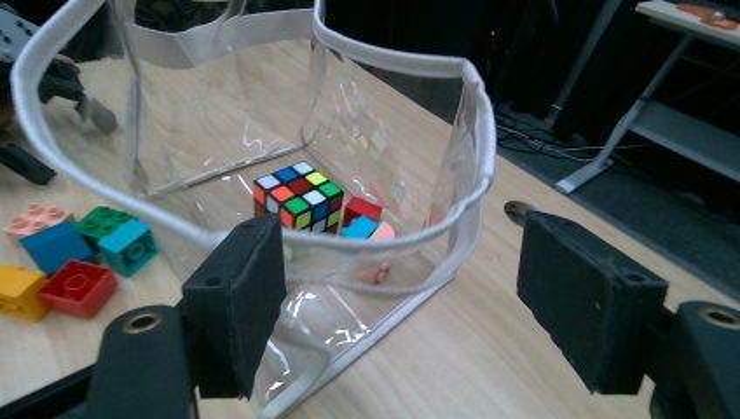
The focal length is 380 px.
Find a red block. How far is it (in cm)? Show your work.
Position in the image: (77, 290)
Edge pixels: (60, 269), (100, 308)
Apparent size = sqrt((100 - 60)^2 + (308 - 269)^2) = 56 px
Actual size ≈ 4.0 cm
Depth = focal length * actual size / apparent size = 380 * 4.0 / 56 = 27.1 cm
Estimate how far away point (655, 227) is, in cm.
159.4
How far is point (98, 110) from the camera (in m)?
0.406
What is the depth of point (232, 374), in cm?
6.8
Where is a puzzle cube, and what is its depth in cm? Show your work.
Position in the image: (297, 194)
Edge pixels: (253, 191), (340, 200)
Apparent size = sqrt((340 - 253)^2 + (200 - 191)^2) = 87 px
Actual size ≈ 7.4 cm
Depth = focal length * actual size / apparent size = 380 * 7.4 / 87 = 32.3 cm
